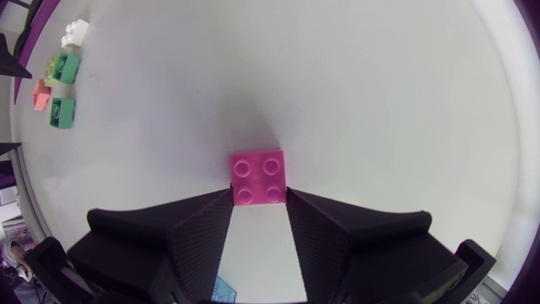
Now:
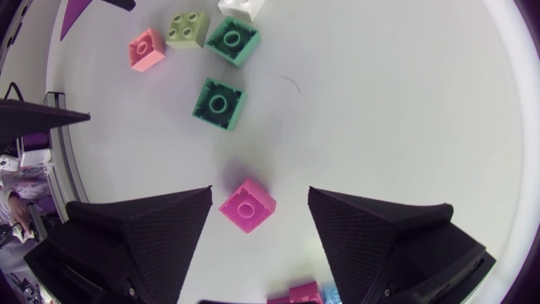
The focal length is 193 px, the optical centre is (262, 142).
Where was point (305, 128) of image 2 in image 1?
[101, 107]
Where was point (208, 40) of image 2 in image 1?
[54, 74]
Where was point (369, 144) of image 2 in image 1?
[148, 96]
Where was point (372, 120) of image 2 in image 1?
[147, 71]
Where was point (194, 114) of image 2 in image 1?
[50, 124]
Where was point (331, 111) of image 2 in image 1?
[114, 83]
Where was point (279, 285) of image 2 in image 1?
hidden
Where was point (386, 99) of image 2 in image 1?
[162, 42]
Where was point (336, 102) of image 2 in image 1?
[117, 74]
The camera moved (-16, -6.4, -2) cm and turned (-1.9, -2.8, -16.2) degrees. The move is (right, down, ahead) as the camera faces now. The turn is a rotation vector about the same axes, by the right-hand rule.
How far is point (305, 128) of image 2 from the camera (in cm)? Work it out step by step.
Same point in image 1: (101, 107)
Lens distortion: too large to triangulate
Depth ≈ 15.3 cm
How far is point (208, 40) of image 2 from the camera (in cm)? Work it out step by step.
Same point in image 1: (54, 74)
Lens distortion: too large to triangulate
Depth ≈ 13.2 cm
